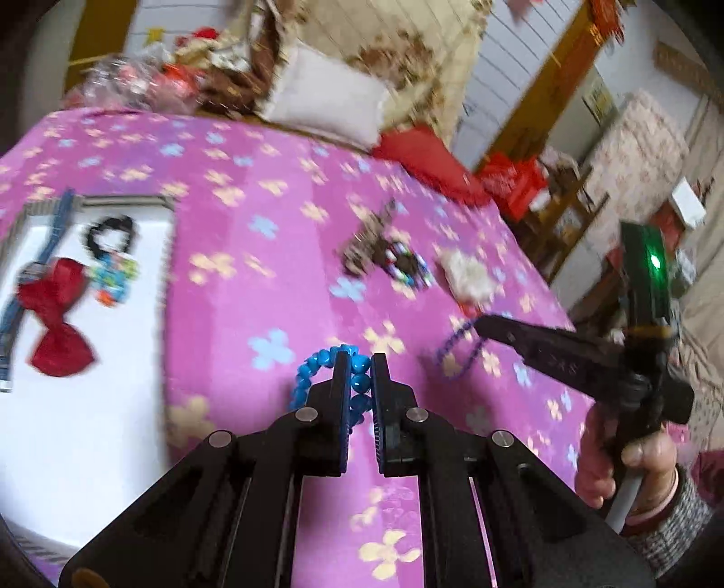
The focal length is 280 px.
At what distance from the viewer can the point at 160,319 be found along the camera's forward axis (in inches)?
7.58

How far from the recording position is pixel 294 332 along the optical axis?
9.81 inches

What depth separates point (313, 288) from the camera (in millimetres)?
296

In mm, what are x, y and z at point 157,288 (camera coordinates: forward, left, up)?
(205, 181, 6)

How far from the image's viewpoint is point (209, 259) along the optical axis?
0.843 feet

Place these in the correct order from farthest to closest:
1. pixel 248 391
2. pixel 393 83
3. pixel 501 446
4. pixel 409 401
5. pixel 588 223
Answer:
1. pixel 588 223
2. pixel 393 83
3. pixel 248 391
4. pixel 409 401
5. pixel 501 446

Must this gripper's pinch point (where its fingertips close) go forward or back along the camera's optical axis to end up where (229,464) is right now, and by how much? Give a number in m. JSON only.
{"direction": "back", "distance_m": 0.070}

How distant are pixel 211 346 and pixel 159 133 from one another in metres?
0.496

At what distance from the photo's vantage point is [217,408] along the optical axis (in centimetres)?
17.4

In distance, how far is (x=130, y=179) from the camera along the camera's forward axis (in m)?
0.274

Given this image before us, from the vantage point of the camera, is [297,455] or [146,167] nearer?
[297,455]

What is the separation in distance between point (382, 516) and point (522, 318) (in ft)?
1.476

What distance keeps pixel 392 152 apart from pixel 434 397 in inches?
30.77

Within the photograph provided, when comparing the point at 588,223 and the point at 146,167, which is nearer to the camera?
the point at 146,167

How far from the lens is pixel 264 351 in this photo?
8.77 inches

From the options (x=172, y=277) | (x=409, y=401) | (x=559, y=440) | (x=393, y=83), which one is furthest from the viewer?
(x=393, y=83)

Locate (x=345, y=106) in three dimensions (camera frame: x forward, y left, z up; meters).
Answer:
(0.779, 0.041, 0.630)

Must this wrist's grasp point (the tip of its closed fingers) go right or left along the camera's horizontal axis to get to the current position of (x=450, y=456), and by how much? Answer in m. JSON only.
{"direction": "right", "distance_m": 0.024}

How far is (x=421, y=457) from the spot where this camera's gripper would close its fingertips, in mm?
67

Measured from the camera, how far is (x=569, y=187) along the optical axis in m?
1.017

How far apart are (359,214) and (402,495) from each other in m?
0.401

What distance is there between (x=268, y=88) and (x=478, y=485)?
0.990 m

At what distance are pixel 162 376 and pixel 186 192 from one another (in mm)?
259

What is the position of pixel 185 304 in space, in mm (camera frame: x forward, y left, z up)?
(214, 153, -8)

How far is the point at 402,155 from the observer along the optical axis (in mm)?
787

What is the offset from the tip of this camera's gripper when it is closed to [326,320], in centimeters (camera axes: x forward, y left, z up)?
(14.4, 3.0, 1.0)

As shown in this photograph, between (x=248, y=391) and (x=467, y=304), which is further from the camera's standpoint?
(x=467, y=304)
